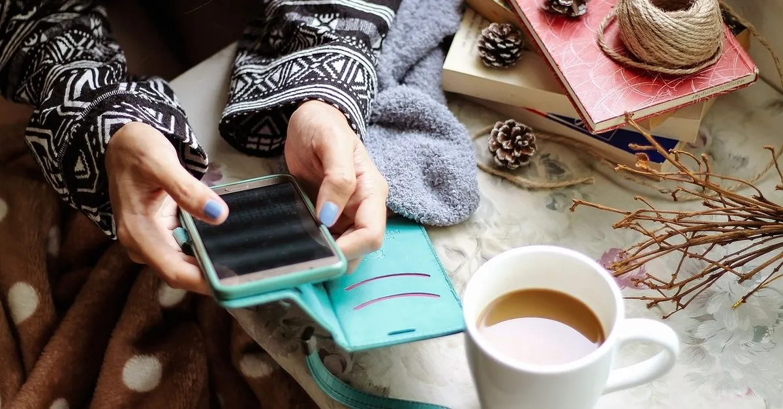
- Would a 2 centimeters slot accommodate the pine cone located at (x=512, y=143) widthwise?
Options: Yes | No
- No
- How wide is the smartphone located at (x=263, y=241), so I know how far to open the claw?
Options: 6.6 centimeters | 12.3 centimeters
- 6.6 centimeters
